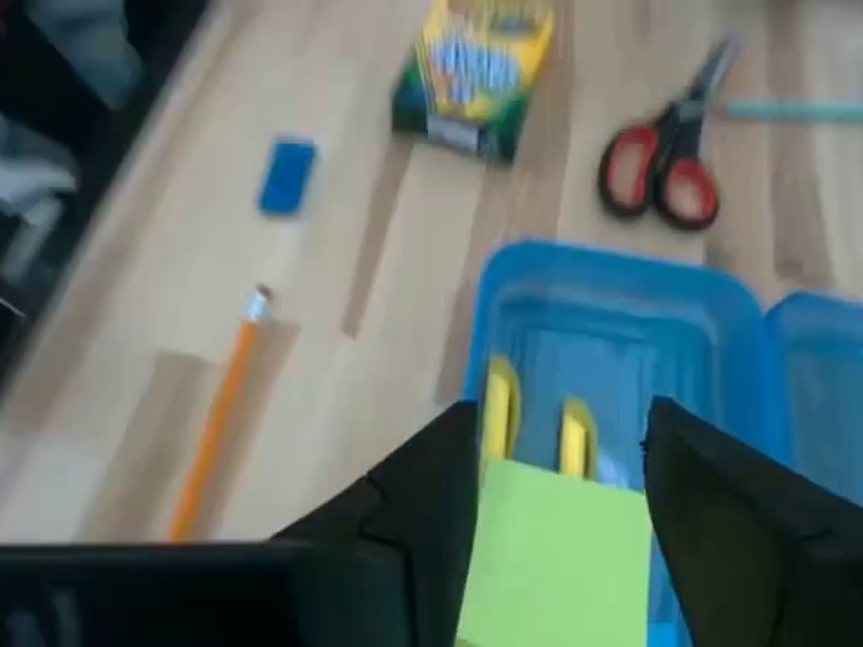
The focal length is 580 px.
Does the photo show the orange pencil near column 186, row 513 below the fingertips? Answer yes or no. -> Yes.
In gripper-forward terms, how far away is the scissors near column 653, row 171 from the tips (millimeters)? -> That'd be 266 millimeters.
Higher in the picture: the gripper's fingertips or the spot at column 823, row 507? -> In the picture, the gripper's fingertips appear higher than the spot at column 823, row 507.
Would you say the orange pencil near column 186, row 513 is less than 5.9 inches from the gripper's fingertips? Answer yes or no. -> no
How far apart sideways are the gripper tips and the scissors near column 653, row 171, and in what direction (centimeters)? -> Something like 7.7 centimeters to the right.
